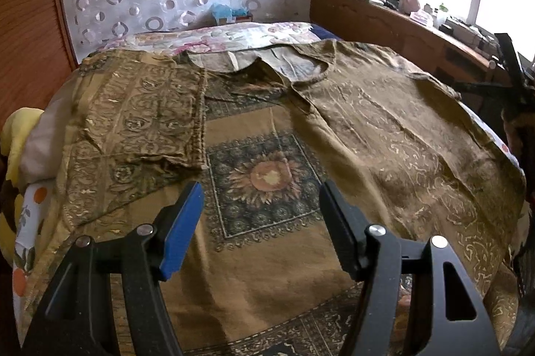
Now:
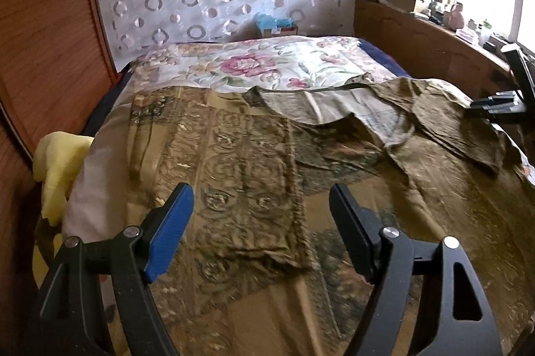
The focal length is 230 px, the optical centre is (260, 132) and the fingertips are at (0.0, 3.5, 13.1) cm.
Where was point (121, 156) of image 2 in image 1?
[68, 100]
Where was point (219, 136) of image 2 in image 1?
[145, 81]
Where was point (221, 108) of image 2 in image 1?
[151, 64]
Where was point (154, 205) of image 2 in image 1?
[84, 124]
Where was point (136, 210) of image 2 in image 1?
[71, 129]
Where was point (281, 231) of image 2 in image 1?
[181, 143]
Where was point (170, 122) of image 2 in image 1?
[107, 72]
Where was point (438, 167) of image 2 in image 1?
[351, 104]
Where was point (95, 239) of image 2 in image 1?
[43, 162]
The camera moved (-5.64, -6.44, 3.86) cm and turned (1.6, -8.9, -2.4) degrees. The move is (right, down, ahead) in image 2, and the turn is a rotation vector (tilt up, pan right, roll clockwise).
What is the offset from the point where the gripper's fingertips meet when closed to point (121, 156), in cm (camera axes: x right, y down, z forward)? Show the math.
Same point in image 1: (68, 100)
Lens distortion: too large to triangulate
Depth ≈ 19.8 cm
Right of the camera ≈ -13.8 cm
Down from the camera ≈ 2.5 cm
Offset = (right, down, depth) − fingertips = (-13.8, 2.5, 19.8) − (0.0, 3.5, 13.1) = (-13.8, -1.0, 6.7) cm
Between the fingers? no
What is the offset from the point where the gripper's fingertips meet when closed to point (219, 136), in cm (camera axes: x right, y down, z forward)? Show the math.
Same point in image 1: (145, 81)
Lens distortion: too large to triangulate
Depth ≈ 23.9 cm
Right of the camera = (x − centre x) × depth ÷ focal length = (219 − 260) × 23.9 ÷ 230 = -4.3 cm
Down from the camera = (y − centre y) × depth ÷ focal length = (136 − 132) × 23.9 ÷ 230 = 0.4 cm
Offset = (right, down, depth) − fingertips = (-4.3, 0.4, 23.9) − (0.0, 3.5, 13.1) = (-4.3, -3.1, 10.8) cm
Between the fingers? no
